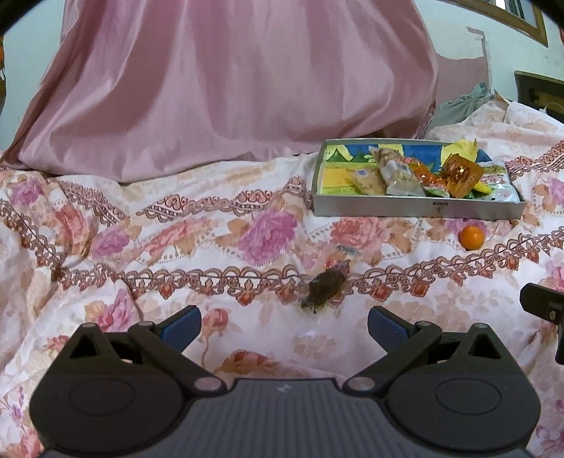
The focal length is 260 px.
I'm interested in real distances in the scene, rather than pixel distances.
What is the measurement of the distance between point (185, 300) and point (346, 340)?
0.576 feet

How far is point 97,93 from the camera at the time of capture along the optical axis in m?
0.394

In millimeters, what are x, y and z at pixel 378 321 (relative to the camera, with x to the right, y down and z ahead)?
(46, 38, 120)

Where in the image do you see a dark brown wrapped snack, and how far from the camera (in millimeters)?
(326, 284), 262 millimeters

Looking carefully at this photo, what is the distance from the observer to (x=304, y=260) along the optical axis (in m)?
0.296

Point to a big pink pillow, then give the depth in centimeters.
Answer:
(219, 81), 55.0 centimeters

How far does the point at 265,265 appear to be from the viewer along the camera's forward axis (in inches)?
11.61

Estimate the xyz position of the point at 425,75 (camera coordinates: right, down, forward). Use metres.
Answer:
(0.340, -0.408, 0.466)

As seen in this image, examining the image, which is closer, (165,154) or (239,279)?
(239,279)

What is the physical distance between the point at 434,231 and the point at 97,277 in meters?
0.481

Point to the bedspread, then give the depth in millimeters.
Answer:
(176, 247), 338 millimeters

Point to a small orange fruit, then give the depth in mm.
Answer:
(471, 238), 267 mm

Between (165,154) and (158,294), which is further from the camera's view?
(165,154)

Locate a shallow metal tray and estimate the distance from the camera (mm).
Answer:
(416, 209), 329 mm

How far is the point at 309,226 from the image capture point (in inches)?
13.80

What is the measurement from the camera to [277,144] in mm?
638

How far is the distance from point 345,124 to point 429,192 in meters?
0.404

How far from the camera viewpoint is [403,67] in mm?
498

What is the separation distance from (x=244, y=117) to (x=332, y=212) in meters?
0.407

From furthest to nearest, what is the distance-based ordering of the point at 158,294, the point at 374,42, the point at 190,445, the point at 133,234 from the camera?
the point at 374,42
the point at 133,234
the point at 158,294
the point at 190,445

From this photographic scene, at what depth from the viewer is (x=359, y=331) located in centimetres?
21.1

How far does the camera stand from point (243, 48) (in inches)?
19.63
